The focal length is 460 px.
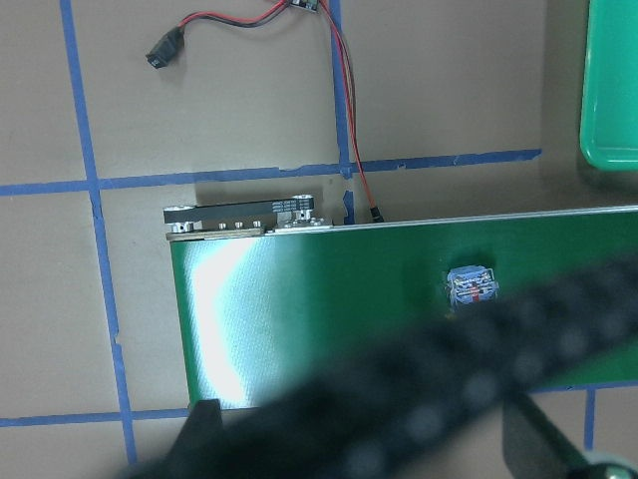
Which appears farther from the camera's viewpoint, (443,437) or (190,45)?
(190,45)

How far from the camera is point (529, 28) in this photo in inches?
16.35

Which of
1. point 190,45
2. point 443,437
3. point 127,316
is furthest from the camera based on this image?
point 127,316

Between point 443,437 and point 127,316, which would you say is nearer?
point 443,437

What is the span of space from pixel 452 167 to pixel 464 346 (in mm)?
267

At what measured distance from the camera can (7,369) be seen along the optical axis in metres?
0.468

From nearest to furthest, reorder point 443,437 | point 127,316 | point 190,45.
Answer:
point 443,437 < point 190,45 < point 127,316

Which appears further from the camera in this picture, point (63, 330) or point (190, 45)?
point (63, 330)

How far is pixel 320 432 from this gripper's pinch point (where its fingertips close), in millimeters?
15

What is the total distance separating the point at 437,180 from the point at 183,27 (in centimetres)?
26.9

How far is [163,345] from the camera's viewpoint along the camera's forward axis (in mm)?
464

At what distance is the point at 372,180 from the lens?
437 mm

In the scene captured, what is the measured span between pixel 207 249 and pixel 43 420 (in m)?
0.284

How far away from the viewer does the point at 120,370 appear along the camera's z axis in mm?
468

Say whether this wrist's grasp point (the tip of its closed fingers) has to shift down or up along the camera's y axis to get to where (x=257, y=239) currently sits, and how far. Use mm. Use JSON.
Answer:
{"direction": "up", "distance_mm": 59}

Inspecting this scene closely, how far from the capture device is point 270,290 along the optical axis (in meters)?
0.383

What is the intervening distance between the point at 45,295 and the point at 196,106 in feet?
0.786

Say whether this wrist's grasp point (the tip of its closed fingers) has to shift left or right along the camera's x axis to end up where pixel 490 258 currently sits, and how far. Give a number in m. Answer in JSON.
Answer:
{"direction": "right", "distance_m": 0.127}

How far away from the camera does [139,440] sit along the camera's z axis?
0.482m

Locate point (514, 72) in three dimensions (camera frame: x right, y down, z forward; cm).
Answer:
(17.6, -15.4, 42.2)

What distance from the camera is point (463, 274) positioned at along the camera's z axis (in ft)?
1.246

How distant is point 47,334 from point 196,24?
33.4cm

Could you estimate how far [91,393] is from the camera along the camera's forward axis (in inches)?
18.60

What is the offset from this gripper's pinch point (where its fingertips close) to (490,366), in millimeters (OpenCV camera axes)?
(63, -2, 46)

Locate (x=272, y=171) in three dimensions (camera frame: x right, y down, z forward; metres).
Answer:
(-0.046, -0.066, 0.435)

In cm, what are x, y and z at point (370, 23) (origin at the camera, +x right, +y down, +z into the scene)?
(4.4, -19.5, 41.4)

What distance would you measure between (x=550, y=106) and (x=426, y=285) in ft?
0.685
